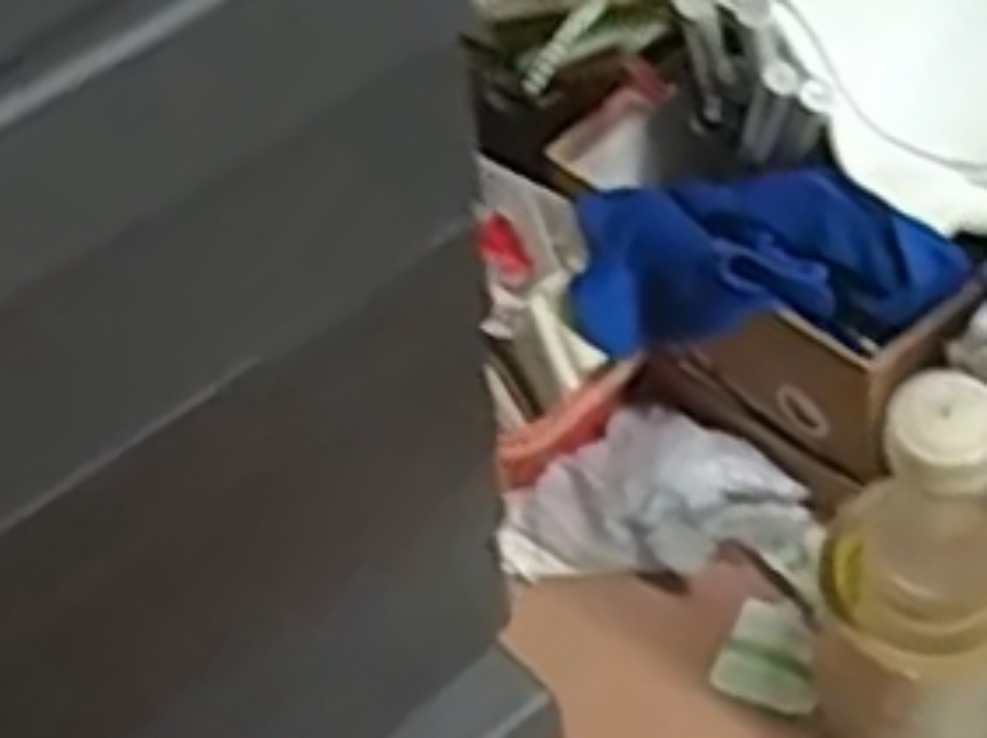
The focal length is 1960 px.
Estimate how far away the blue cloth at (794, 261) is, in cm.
80.7
